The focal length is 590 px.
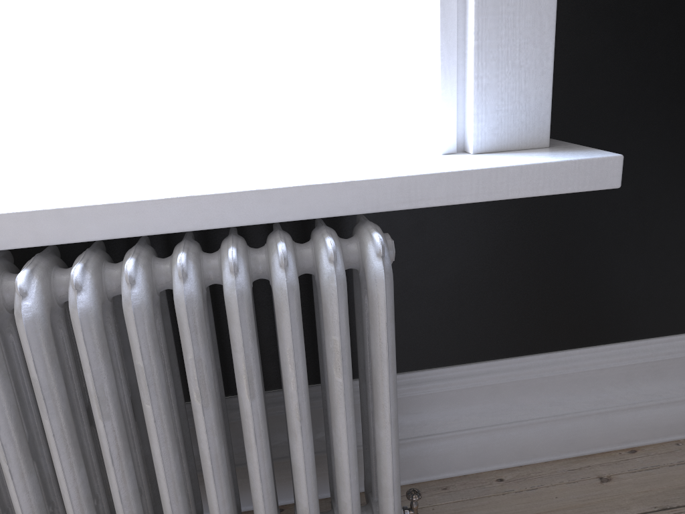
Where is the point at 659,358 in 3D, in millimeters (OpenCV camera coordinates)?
(896, 253, 1677)

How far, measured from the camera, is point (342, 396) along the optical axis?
1124 mm

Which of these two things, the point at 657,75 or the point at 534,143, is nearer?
the point at 534,143

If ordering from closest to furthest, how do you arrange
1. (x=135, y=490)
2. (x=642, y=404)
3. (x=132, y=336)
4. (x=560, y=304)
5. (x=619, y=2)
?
(x=132, y=336) → (x=135, y=490) → (x=619, y=2) → (x=560, y=304) → (x=642, y=404)

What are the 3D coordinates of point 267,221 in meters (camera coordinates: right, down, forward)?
(-0.14, -0.09, 1.09)

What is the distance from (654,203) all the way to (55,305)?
143 cm

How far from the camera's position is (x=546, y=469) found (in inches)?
65.7

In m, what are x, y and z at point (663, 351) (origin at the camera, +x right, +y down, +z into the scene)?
(0.91, 0.23, 1.67)

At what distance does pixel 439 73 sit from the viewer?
4.07 feet

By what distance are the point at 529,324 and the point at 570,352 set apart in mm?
156

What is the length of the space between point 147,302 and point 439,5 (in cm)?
81

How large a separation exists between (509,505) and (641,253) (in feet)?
2.47

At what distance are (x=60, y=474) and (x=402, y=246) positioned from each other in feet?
2.88

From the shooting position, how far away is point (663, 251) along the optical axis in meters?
1.59

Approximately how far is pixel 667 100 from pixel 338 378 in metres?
1.07

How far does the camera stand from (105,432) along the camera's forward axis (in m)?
1.06

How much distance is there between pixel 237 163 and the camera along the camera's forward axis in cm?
136

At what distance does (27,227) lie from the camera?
40.2 inches

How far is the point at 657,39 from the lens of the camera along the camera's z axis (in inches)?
55.3

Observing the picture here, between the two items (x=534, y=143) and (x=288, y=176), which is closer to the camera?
(x=288, y=176)

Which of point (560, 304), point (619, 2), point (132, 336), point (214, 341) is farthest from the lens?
point (560, 304)

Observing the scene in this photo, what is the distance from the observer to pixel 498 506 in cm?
154

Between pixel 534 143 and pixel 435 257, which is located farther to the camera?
pixel 435 257
